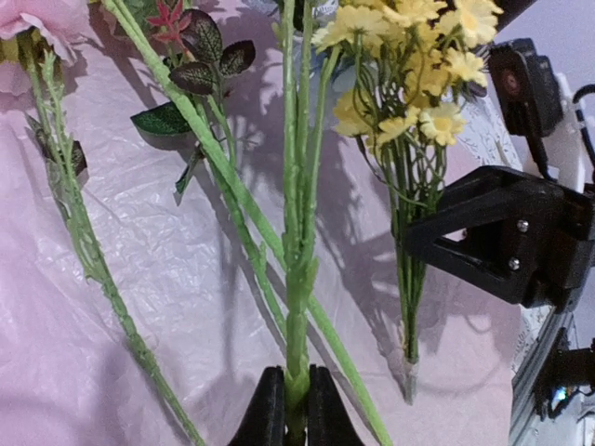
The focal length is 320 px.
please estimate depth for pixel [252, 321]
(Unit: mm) around 161 mm
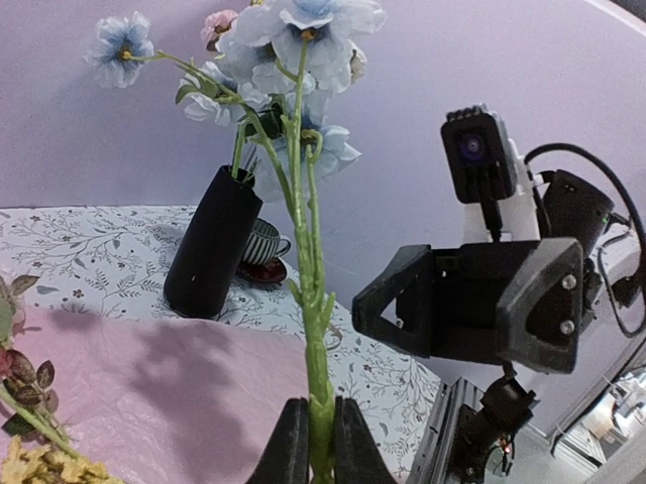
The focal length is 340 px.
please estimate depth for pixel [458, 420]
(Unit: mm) around 530 mm
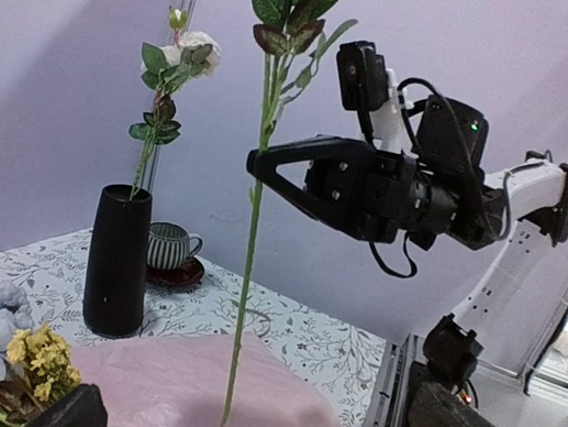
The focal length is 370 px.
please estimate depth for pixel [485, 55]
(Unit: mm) around 611 mm
